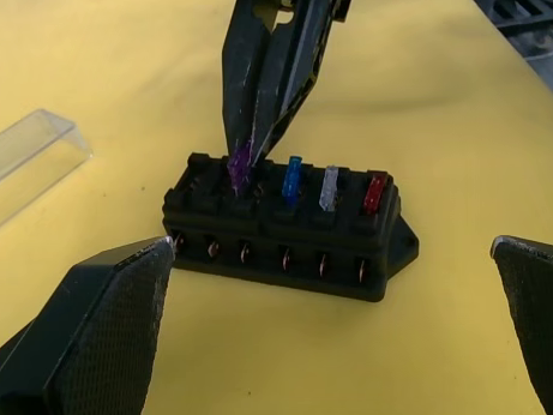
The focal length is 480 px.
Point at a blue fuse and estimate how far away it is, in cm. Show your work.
Location: (290, 191)
Endpoints: (289, 205), (293, 156)
Apparent size = sqrt((293 - 289)**2 + (205 - 156)**2) = 49 px
Physical size ~ 1.9 cm
Distance = focal length * physical size / apparent size = 480 * 1.9 / 49 = 18.6 cm
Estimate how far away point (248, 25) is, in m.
0.164
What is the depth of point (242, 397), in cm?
16.0
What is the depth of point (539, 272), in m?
0.085
